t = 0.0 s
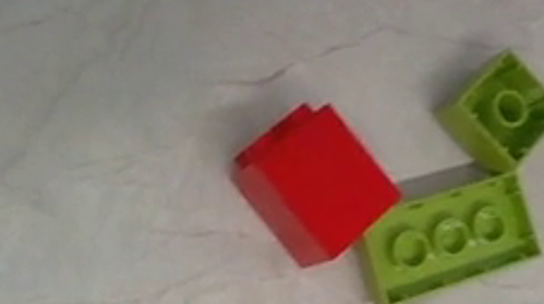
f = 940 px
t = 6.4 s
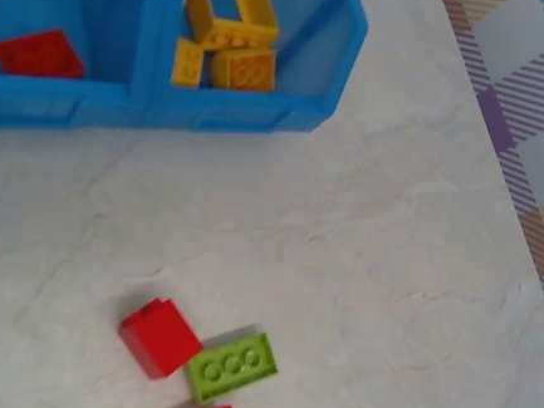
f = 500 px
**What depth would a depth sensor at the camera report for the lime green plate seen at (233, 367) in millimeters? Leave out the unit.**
343

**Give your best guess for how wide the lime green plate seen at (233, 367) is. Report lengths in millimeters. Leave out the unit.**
33

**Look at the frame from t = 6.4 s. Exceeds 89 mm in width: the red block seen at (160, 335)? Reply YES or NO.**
NO

